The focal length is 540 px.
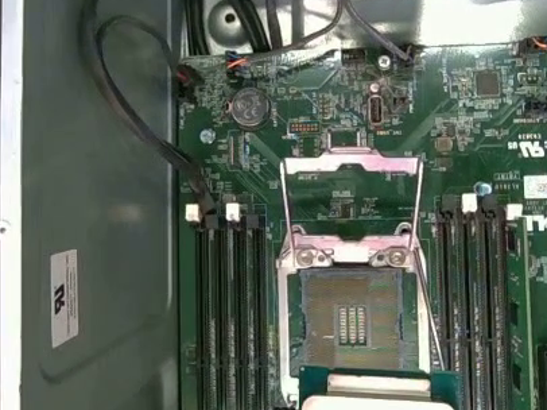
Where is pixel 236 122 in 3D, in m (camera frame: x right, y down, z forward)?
(-0.019, -0.044, 0.282)

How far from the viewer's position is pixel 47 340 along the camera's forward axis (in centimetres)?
17.3

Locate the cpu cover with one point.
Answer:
[352, 162]

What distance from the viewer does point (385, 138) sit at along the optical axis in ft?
0.896

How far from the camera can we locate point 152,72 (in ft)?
0.858

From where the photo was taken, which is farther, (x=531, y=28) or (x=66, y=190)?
(x=531, y=28)

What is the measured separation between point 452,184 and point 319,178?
6.7cm

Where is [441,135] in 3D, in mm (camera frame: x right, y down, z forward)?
(86, -35, 268)

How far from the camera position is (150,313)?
0.259m

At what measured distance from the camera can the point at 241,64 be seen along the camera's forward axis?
0.272 m

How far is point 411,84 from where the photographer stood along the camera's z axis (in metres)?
0.270

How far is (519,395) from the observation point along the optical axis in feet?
0.819

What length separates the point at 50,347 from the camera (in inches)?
6.90

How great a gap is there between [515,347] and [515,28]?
164mm

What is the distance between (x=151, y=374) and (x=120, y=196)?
0.296 ft

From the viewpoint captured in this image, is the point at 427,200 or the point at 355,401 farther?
the point at 427,200

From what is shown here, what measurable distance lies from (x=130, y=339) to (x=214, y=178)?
92mm

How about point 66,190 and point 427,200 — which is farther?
point 427,200
